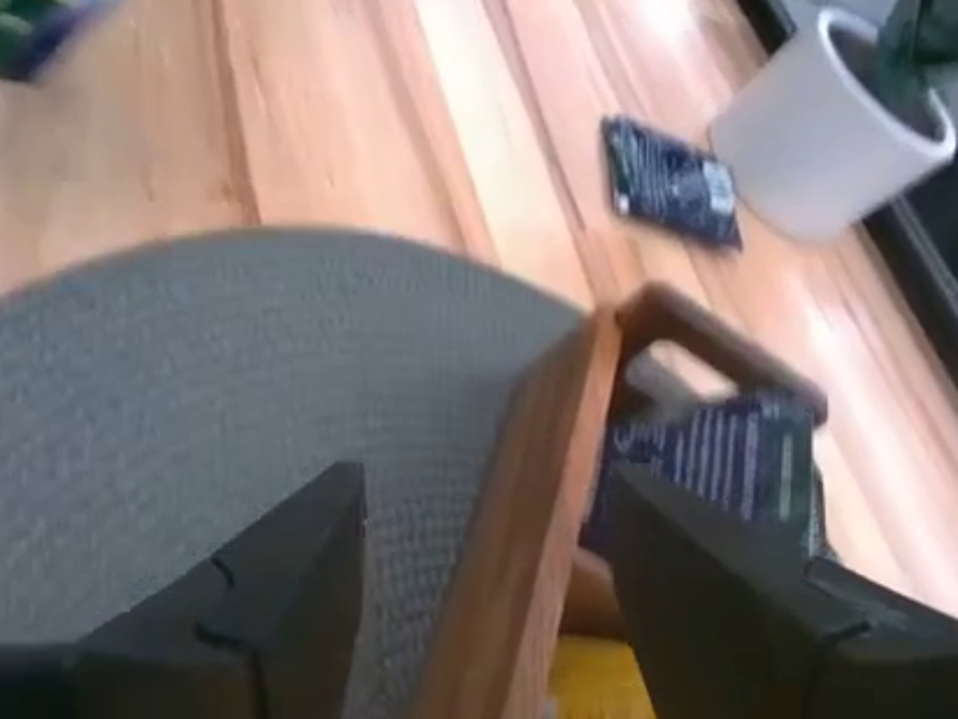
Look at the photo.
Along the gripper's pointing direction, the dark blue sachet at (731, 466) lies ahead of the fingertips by 7.6 cm.
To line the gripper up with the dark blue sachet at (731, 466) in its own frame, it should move 6.8 cm right and 3.6 cm down.
